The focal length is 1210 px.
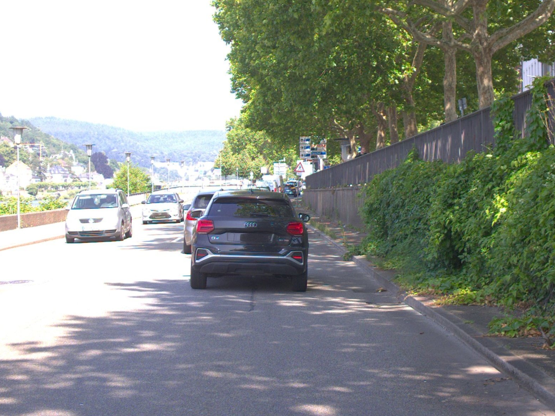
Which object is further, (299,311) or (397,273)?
(397,273)

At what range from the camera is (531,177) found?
44.9ft

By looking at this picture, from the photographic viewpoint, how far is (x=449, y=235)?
16379 mm

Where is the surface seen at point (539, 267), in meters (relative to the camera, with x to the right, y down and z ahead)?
(2.56, 0.57, 11.87)

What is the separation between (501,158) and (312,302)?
3.28 m

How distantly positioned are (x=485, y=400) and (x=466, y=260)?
27.0ft

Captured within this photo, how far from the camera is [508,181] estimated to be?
14693 mm

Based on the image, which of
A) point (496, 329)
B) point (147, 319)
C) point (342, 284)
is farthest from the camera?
point (342, 284)

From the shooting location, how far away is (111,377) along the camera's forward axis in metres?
9.97

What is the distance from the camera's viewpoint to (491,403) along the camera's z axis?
9.04 metres

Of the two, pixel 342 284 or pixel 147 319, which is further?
pixel 342 284

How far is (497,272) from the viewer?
1428 cm

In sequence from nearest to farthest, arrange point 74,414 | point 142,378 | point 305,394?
point 74,414
point 305,394
point 142,378

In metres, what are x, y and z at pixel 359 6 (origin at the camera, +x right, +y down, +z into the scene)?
(1.87, -4.56, 27.75)

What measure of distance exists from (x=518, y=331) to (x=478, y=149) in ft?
28.7

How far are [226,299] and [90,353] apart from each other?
575cm

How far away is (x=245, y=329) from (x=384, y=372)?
322 cm

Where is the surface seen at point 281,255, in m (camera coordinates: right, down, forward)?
(0.06, 0.69, 17.62)

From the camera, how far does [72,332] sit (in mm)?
12902

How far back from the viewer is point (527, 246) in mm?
12942

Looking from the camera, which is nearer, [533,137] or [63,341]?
[63,341]

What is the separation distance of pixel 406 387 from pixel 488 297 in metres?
5.16

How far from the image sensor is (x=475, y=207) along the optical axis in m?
15.8
